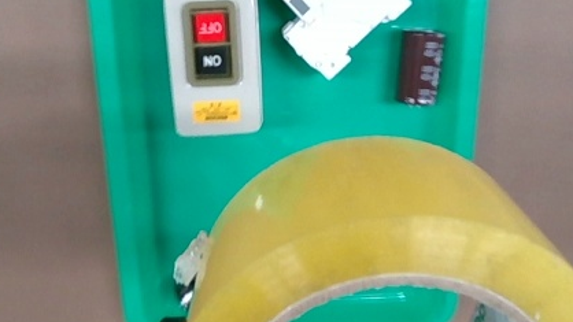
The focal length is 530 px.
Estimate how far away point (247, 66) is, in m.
0.339
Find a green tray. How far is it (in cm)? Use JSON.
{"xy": [170, 181], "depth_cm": 41.2}
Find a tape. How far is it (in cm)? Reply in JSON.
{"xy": [350, 215], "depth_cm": 11.9}
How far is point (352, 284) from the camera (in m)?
0.119
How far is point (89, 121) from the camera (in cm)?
39.8
